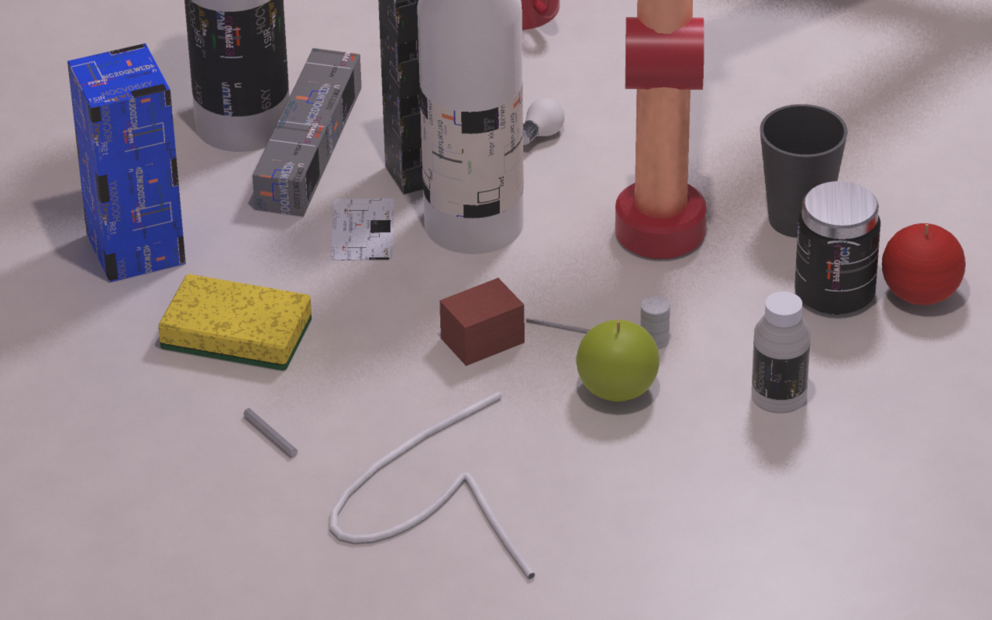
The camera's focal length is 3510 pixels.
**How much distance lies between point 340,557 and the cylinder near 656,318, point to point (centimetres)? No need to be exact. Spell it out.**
Thirty-six centimetres

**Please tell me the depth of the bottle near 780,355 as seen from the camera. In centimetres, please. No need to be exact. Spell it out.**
Two hundred eighty-six centimetres

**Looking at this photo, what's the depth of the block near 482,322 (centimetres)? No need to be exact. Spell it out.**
Two hundred ninety-three centimetres

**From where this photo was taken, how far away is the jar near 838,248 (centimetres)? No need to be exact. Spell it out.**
Two hundred ninety-five centimetres

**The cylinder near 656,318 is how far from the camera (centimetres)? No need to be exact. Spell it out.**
Two hundred ninety-five centimetres

